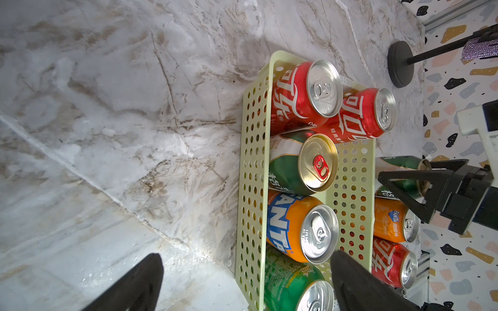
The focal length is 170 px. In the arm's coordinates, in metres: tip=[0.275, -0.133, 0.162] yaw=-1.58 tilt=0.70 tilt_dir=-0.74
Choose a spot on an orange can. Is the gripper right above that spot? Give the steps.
Orange can: at (396, 225)
Where the gripper would land: (190, 207)
Gap right in the picture ≈ 0.283 m
Gap up in the picture ≈ -0.034 m
Picture right, in the arm's axes = (cos(yaw), sin(yaw)) = (cos(-1.58), sin(-1.58)) = (-0.009, -1.000)
Picture up, in the arm's axes = (-sin(yaw), cos(yaw)) = (1.000, -0.009)
Move = gap right · picture right + gap up · picture up = 0.283 · (-0.009, -1.000) + (-0.034) · (1.000, -0.009) = (-0.037, -0.283) m
New position = tip + move = (0.275, -0.133) + (-0.037, -0.283) = (0.238, -0.416) m
Length of the move = √((-0.037)² + (-0.283)²) = 0.285 m
Lined up (within 0.02 m)? 0.285 ≥ 0.02, so no
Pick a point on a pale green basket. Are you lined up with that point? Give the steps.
Pale green basket: at (348, 197)
Where the gripper would land: (190, 207)
Gap right in the picture ≈ 0.256 m
Gap up in the picture ≈ -0.001 m
Picture right, in the arm's axes = (cos(yaw), sin(yaw)) = (cos(-1.58), sin(-1.58)) = (-0.009, -1.000)
Picture up, in the arm's axes = (-sin(yaw), cos(yaw)) = (1.000, -0.009)
Move = gap right · picture right + gap up · picture up = 0.256 · (-0.009, -1.000) + (-0.001) · (1.000, -0.009) = (-0.003, -0.256) m
New position = tip + move = (0.275, -0.133) + (-0.003, -0.256) = (0.272, -0.389) m
Length of the move = √((-0.003)² + (-0.256)²) = 0.256 m
Lined up (within 0.02 m)? 0.256 ≥ 0.02, so no
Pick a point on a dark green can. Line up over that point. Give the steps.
Dark green can: at (298, 289)
Where the gripper would land: (190, 207)
Gap right in the picture ≈ 0.079 m
Gap up in the picture ≈ -0.061 m
Picture right, in the arm's axes = (cos(yaw), sin(yaw)) = (cos(-1.58), sin(-1.58)) = (-0.009, -1.000)
Picture up, in the arm's axes = (-sin(yaw), cos(yaw)) = (1.000, -0.009)
Move = gap right · picture right + gap up · picture up = 0.079 · (-0.009, -1.000) + (-0.061) · (1.000, -0.009) = (-0.062, -0.078) m
New position = tip + move = (0.275, -0.133) + (-0.062, -0.078) = (0.213, -0.211) m
Length of the move = √((-0.062)² + (-0.078)²) = 0.100 m
Already lined up (within 0.02 m)? 0.100 ≥ 0.02, so no
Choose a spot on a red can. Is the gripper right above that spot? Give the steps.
Red can: at (395, 264)
Where the gripper would land: (190, 207)
Gap right in the picture ≈ 0.284 m
Gap up in the picture ≈ -0.091 m
Picture right, in the arm's axes = (cos(yaw), sin(yaw)) = (cos(-1.58), sin(-1.58)) = (-0.009, -1.000)
Picture up, in the arm's axes = (-sin(yaw), cos(yaw)) = (1.000, -0.009)
Move = gap right · picture right + gap up · picture up = 0.284 · (-0.009, -1.000) + (-0.091) · (1.000, -0.009) = (-0.094, -0.283) m
New position = tip + move = (0.275, -0.133) + (-0.094, -0.283) = (0.181, -0.416) m
Length of the move = √((-0.094)² + (-0.283)²) = 0.298 m
Lined up (within 0.02 m)? 0.298 ≥ 0.02, so no
